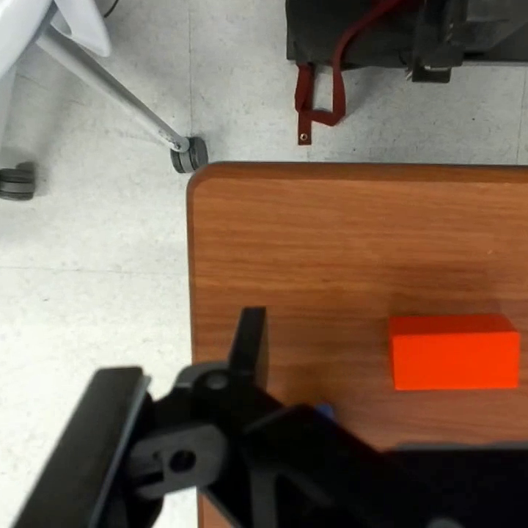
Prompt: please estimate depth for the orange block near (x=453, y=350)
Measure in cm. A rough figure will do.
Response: around 26 cm

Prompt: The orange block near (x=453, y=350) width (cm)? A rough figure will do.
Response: around 4 cm

